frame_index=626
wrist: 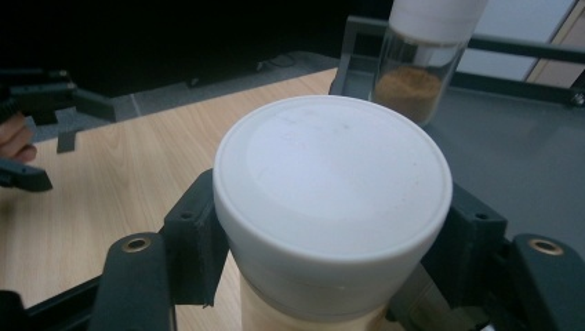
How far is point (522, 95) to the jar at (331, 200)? 381 mm
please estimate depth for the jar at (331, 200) 66 mm
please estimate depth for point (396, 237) 60 mm
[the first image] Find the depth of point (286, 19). 1563 mm
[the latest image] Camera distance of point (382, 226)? 62 mm
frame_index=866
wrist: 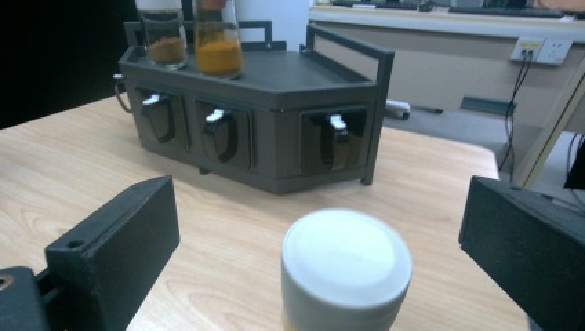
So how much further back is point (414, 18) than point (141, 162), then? 870 mm
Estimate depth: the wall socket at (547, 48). 1166 mm
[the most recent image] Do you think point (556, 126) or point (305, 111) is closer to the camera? Point (305, 111)
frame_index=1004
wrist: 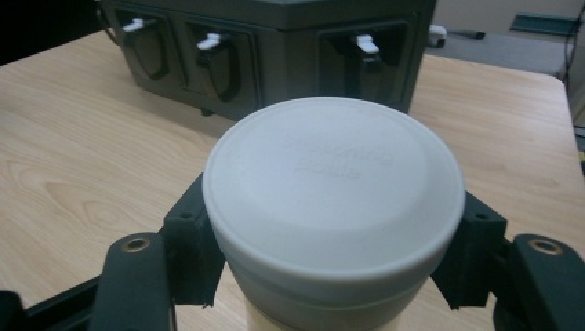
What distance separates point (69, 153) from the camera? 360 mm
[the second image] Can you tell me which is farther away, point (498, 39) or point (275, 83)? Point (498, 39)
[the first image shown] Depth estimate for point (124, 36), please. 1204 mm
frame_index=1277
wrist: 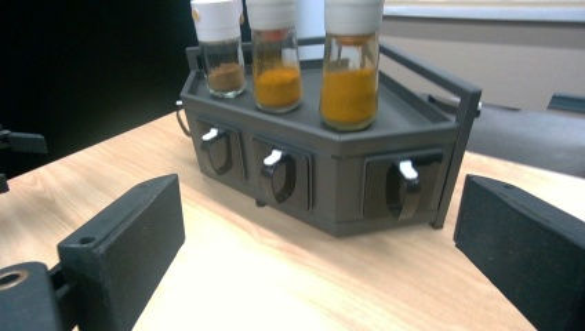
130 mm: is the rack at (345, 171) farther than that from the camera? Yep
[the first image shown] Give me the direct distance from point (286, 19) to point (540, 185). 1548 mm
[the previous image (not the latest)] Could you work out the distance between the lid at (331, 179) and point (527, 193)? 315 mm
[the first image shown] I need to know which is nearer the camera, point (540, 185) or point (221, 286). Point (540, 185)
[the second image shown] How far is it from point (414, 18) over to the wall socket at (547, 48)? 520 mm
